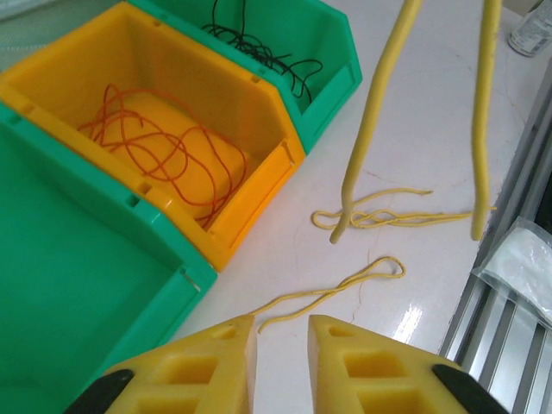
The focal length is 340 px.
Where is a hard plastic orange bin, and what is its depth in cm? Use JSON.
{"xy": [125, 49], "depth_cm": 27.1}
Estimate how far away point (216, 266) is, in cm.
22.0
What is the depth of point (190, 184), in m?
0.28
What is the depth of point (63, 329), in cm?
21.7
